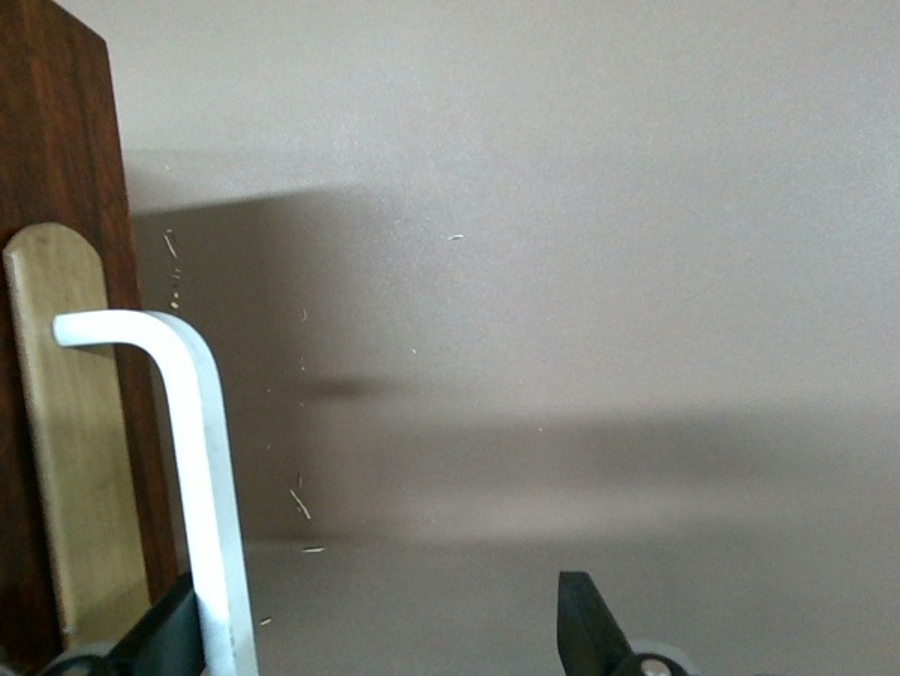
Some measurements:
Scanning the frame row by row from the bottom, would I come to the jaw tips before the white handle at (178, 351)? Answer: Yes.
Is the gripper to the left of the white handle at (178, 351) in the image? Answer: No.
